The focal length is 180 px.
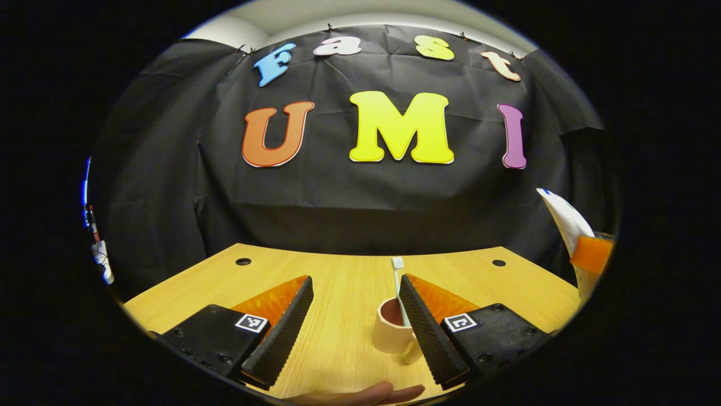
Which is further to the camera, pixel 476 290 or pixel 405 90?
pixel 405 90

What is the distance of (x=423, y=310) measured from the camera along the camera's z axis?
8.5 cm

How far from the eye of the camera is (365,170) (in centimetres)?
54.7

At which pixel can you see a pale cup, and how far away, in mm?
[388,332], 174 mm

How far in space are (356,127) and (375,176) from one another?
0.20m

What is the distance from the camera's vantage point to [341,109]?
0.54 meters

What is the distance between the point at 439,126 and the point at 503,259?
570mm

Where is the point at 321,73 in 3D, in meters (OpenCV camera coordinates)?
(-0.148, -0.605, 0.524)

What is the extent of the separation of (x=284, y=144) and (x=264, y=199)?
0.23 metres

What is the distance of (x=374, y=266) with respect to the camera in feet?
1.63

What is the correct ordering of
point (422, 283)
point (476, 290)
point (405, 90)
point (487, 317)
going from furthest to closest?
point (405, 90), point (476, 290), point (422, 283), point (487, 317)

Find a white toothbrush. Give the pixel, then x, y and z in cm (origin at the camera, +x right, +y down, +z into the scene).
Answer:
[398,263], at (5.5, 8.9, 23.2)

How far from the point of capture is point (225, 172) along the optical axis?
542 mm

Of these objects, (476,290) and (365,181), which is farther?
(365,181)

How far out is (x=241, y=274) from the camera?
1.229ft

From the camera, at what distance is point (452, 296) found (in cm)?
9.6

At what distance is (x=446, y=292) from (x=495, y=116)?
0.77m

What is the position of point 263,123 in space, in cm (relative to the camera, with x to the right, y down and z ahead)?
(-36.4, -36.0, 55.1)

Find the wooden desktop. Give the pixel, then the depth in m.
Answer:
(338,270), 0.461 m

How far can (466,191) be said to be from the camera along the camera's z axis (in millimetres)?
526
